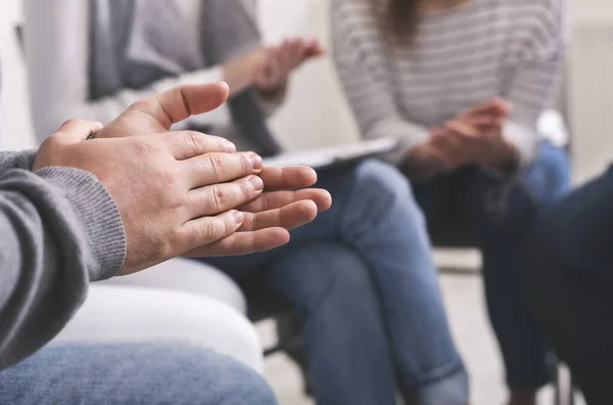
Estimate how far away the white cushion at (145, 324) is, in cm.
180.2
